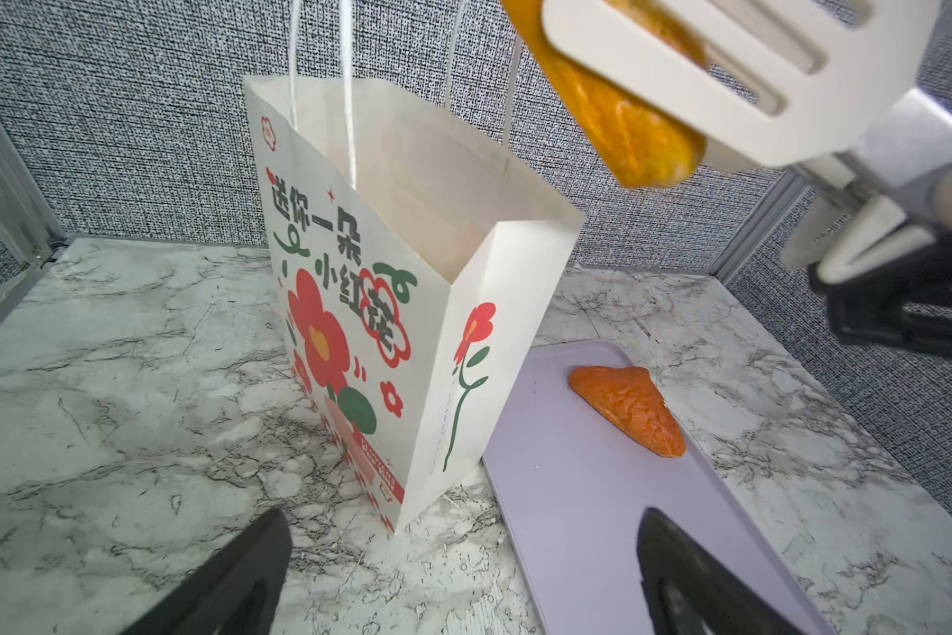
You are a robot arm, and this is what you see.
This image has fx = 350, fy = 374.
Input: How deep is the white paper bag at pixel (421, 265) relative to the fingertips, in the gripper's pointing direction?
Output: Approx. 7.1 cm.
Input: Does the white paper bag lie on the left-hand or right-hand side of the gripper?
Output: I'd say left.
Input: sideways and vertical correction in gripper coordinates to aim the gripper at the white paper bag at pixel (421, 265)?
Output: You'd move 1.3 cm left and 4.5 cm up.
